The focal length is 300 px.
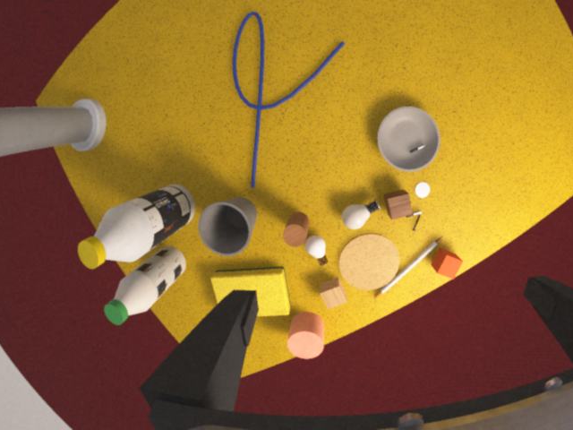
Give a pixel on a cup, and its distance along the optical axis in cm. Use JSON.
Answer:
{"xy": [227, 226], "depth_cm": 43.3}

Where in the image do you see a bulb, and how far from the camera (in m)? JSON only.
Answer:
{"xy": [317, 249], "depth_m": 0.410}

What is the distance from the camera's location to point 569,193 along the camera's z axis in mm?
355

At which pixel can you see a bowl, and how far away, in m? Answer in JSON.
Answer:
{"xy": [407, 137], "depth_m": 0.377}

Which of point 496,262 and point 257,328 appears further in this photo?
point 496,262

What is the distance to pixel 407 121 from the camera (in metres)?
0.37

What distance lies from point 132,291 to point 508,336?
2078 millimetres

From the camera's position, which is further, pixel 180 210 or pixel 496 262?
pixel 496 262

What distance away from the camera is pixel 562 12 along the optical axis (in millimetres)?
890

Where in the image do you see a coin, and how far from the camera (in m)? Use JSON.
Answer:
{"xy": [422, 189], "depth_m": 0.394}

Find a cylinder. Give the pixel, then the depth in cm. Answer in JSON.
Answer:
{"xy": [296, 229], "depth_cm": 37.2}

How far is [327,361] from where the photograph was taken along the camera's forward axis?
1634mm

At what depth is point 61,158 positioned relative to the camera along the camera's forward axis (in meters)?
0.46

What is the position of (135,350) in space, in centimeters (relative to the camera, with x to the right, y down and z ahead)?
(-111.5, 96.6, 184.3)

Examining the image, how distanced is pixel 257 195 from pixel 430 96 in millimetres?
284

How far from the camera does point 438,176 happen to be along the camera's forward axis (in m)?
0.39

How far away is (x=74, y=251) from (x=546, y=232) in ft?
9.71

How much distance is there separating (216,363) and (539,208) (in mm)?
535

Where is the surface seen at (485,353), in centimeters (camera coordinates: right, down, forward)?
(127.4, 91.7, 150.2)

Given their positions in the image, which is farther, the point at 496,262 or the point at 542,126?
the point at 496,262

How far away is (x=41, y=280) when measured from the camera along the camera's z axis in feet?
6.04

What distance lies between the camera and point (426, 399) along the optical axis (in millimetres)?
1654

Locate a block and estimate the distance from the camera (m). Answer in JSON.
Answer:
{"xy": [397, 204], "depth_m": 0.377}
